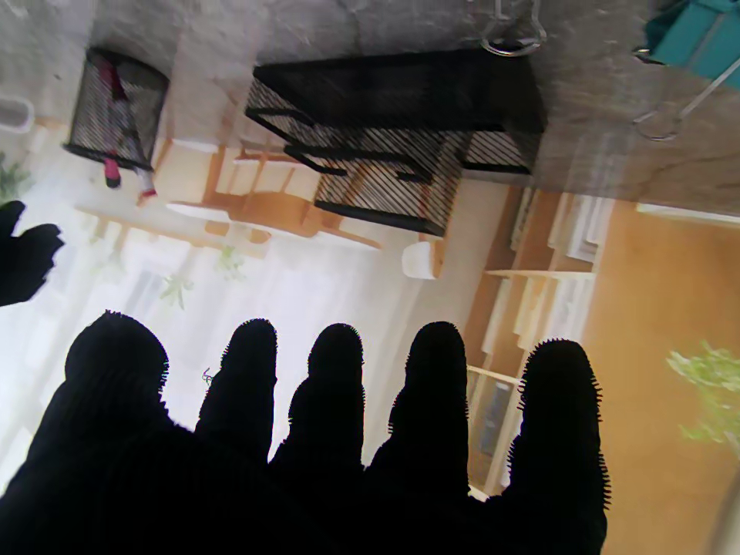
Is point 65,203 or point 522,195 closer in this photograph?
point 522,195

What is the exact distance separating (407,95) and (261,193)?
407 millimetres

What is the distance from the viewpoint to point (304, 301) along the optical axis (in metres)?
0.561

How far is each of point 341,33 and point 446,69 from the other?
0.069 m

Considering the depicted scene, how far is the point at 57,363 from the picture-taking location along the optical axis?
0.680 m

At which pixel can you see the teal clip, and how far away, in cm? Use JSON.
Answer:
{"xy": [723, 39], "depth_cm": 18.5}

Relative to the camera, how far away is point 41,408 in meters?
0.660

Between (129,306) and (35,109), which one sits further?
(35,109)

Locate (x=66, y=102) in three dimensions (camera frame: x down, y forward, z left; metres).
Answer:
(-0.285, 0.630, 0.492)

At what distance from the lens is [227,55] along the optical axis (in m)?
0.328

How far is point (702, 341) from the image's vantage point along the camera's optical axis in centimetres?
44.8

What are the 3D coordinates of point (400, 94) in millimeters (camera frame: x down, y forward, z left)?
(-120, 282, -19)

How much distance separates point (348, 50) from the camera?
0.923 feet

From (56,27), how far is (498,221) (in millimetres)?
488

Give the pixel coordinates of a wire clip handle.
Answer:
(512, 35)

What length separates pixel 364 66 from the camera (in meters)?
0.282

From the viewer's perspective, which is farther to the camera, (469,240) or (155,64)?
(469,240)

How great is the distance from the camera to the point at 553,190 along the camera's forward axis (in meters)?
0.504

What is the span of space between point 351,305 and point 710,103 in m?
0.381
